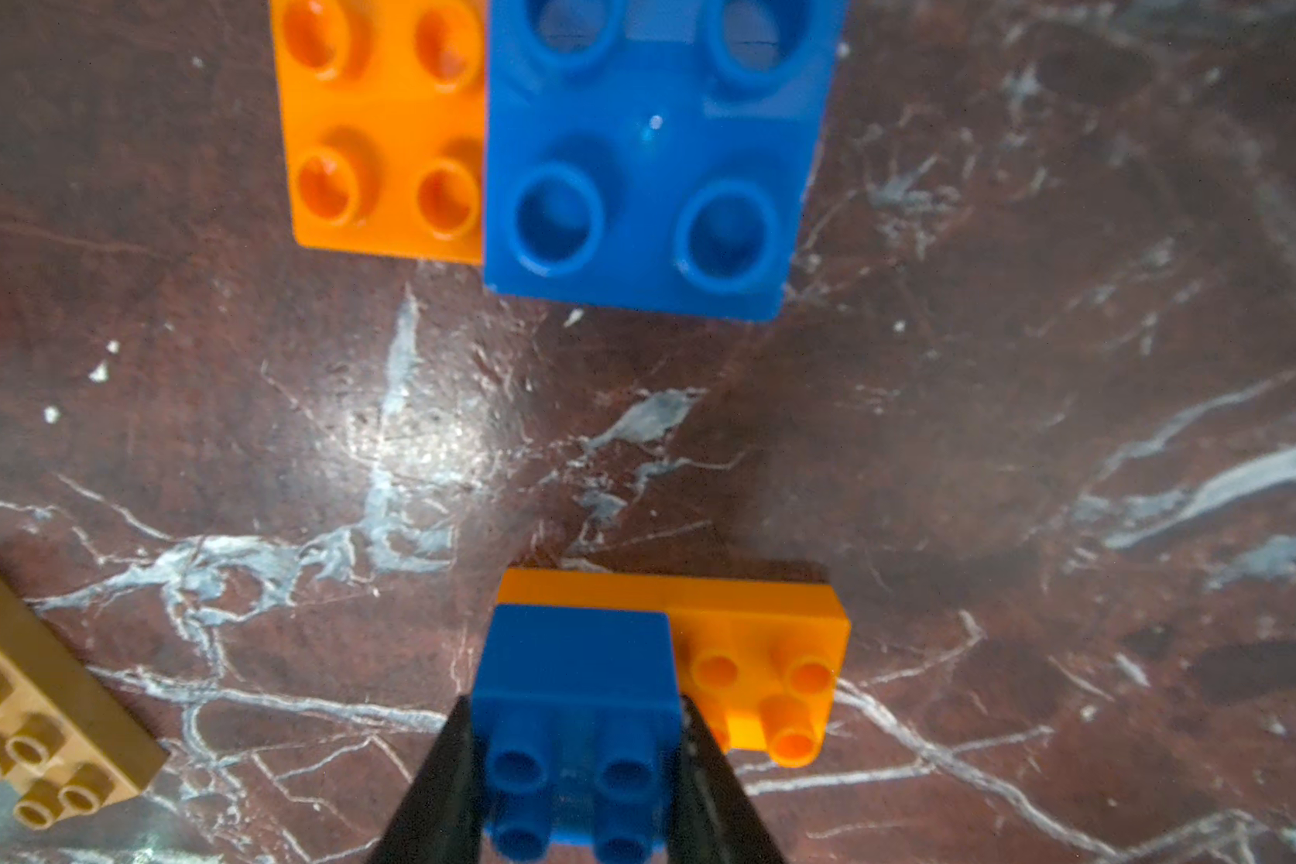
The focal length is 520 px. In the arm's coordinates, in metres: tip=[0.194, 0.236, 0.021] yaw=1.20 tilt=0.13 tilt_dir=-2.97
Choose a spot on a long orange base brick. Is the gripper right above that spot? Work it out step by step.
Long orange base brick: pixel (757, 634)
Spot straight below the gripper: (574, 719)
Offset right in the picture ≈ 0.033 m
Offset up in the picture ≈ 0.014 m
Picture right, in the arm's axes = (cos(yaw), sin(yaw)) = (cos(1.20), sin(1.20)) = (0.362, 0.932)
Picture up, in the arm's axes = (-sin(yaw), cos(yaw)) = (-0.932, 0.362)
Move = offset right * picture right + offset up * picture up = 0.033 * (0.362, 0.932) + 0.014 * (-0.932, 0.362) = (-0.001, 0.036) m
Target = tip + move = (0.194, 0.236) + (-0.001, 0.036) = (0.193, 0.272) m
Length of the move = sqrt((-0.001)^2 + 0.036^2) = 0.036 m
Lined up (within 0.02 m)? 0.036 >= 0.02, so no
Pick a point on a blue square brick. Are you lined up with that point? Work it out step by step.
Blue square brick: pixel (577, 659)
Spot straight below the gripper: (574, 719)
Offset right in the picture ≈ 0.001 m
Offset up in the picture ≈ 0.017 m
Picture right, in the arm's axes = (cos(yaw), sin(yaw)) = (cos(1.20), sin(1.20)) = (0.362, 0.932)
Picture up, in the arm's axes = (-sin(yaw), cos(yaw)) = (-0.932, 0.362)
Move = offset right * picture right + offset up * picture up = 0.001 * (0.362, 0.932) + 0.017 * (-0.932, 0.362) = (-0.015, 0.007) m
Target = tip + move = (0.194, 0.236) + (-0.015, 0.007) = (0.179, 0.243) m
Length of the move = sqrt((-0.015)^2 + 0.007^2) = 0.017 m
Lined up (within 0.02 m)? 0.017 < 0.02, so yes
